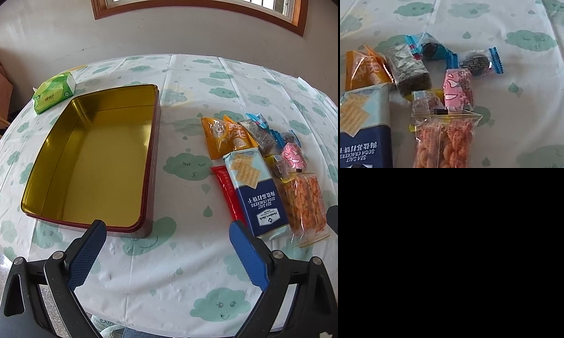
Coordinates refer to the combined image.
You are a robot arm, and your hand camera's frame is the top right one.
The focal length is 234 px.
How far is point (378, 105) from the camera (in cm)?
20.7
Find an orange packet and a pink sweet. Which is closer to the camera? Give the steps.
Orange packet: pixel (362, 70), depth ≈ 24.4 cm
Pink sweet: pixel (459, 85), depth ≈ 21.6 cm
Depths: 21.6 < 24.4
Closer: pink sweet
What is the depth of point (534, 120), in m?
0.227
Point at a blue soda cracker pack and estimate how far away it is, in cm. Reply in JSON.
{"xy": [362, 138], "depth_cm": 18.8}
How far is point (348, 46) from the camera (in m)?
0.310
